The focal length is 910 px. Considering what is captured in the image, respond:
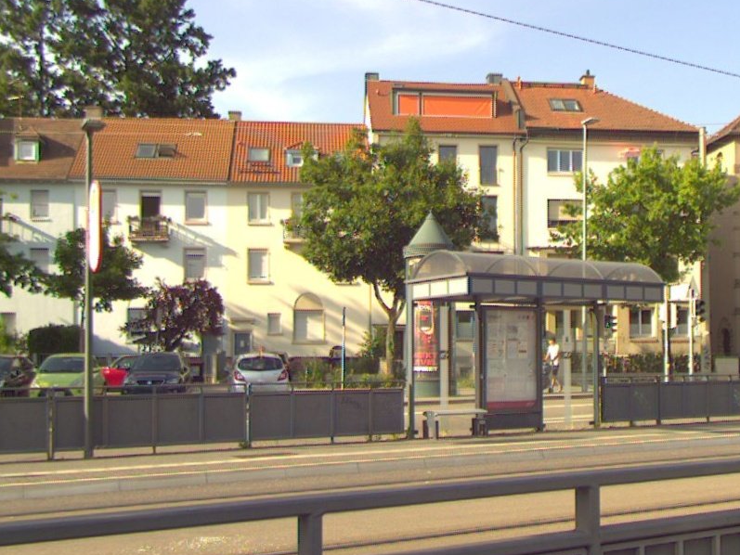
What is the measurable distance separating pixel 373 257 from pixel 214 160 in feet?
48.3

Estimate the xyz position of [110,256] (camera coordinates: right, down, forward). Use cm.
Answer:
(-1057, -77, 3786)

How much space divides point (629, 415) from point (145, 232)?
34.6 meters

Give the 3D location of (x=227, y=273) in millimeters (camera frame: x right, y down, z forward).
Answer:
(-7428, -190, 48467)

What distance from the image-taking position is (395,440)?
43.8 ft

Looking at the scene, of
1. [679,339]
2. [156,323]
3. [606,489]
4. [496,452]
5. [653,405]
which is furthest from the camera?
[679,339]

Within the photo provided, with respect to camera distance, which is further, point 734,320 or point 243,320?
point 734,320

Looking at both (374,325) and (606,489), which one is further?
(374,325)

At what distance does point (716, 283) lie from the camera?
5733cm

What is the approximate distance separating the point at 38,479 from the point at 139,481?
3.55 ft

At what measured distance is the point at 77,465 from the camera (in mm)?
10689

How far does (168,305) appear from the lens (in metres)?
43.1

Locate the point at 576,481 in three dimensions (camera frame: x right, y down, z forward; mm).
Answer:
(2391, 2266, 10383)

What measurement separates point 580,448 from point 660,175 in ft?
90.8

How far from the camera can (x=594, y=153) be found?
50158mm

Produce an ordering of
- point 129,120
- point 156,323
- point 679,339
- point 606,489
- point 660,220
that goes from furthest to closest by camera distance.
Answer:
point 129,120, point 679,339, point 156,323, point 660,220, point 606,489

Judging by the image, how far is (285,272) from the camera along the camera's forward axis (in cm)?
4865

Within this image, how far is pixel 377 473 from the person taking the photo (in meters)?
11.3

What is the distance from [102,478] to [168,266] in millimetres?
38943

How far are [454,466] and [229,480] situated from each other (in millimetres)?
2959

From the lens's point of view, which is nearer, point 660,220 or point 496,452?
point 496,452

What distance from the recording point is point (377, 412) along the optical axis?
49.6 feet

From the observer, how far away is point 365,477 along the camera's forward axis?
11566 mm
